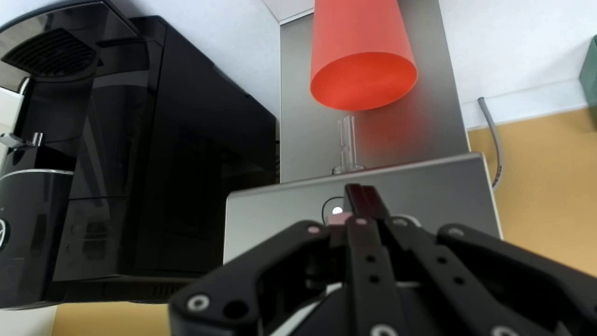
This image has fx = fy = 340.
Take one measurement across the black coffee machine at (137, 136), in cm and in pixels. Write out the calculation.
Physical size ≈ 34.6 cm
Edge pixels: (137, 17), (137, 301)
Size in the image = 301 − 17 = 284 px
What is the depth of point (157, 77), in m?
0.410
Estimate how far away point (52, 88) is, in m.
0.470
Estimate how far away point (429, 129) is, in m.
0.305
